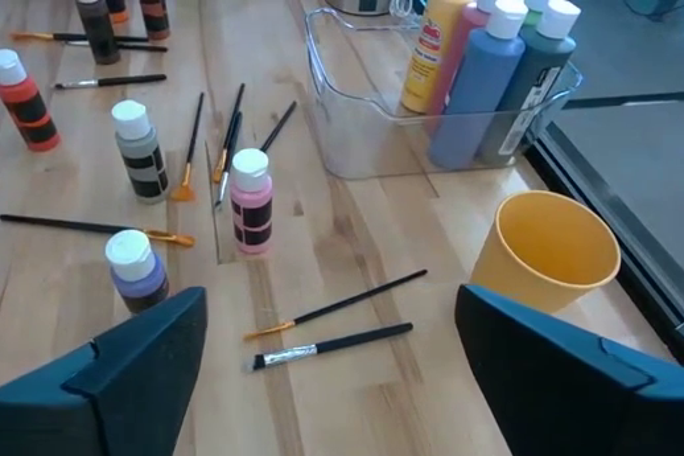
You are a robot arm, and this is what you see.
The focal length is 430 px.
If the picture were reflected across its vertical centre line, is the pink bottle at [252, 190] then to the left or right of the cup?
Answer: right
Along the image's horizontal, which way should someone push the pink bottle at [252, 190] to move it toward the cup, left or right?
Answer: right
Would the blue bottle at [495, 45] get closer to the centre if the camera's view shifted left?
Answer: no
